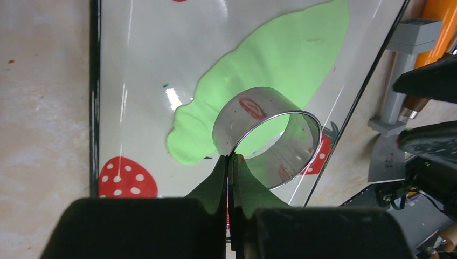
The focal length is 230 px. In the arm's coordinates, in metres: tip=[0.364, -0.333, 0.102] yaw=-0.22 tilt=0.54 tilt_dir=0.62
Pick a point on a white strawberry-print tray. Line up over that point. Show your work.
White strawberry-print tray: pixel (145, 88)
Spot straight below the gripper: (201, 114)
Gap right in the picture ≈ -0.044 m
Gap up in the picture ≈ 0.029 m
Picture right, in the arm's axes = (cos(yaw), sin(yaw)) = (cos(-0.22), sin(-0.22)) = (0.976, -0.218)
Picture up, in the arm's axes = (-sin(yaw), cos(yaw)) = (0.218, 0.976)
Move = gap right × picture right + gap up × picture up = -0.044 × (0.976, -0.218) + 0.029 × (0.218, 0.976) = (-0.037, 0.038) m
Goal = tip + move = (0.364, -0.333) + (-0.037, 0.038) = (0.327, -0.295) m
Length of the move = √((-0.037)² + 0.038²) = 0.053 m
Lined up before moving (within 0.02 m)? 0.053 ≥ 0.02, so no
